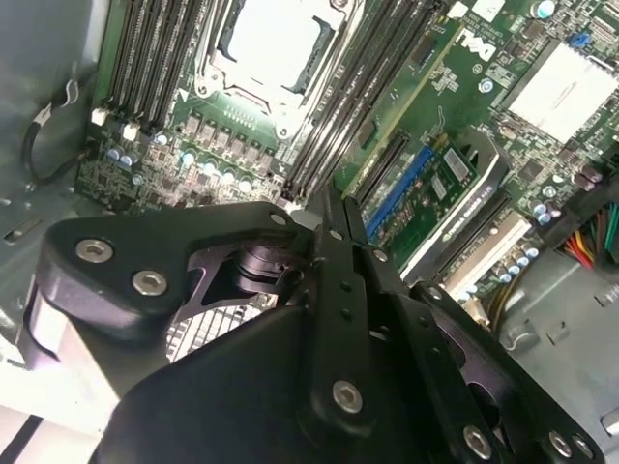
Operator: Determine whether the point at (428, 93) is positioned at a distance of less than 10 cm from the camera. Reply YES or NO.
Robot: NO.
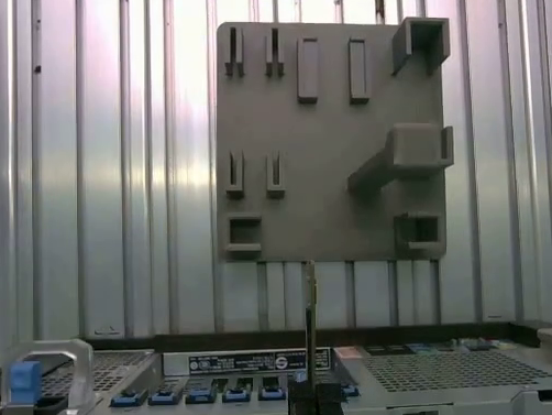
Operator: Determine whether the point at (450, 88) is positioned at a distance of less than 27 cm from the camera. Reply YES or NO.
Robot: NO.
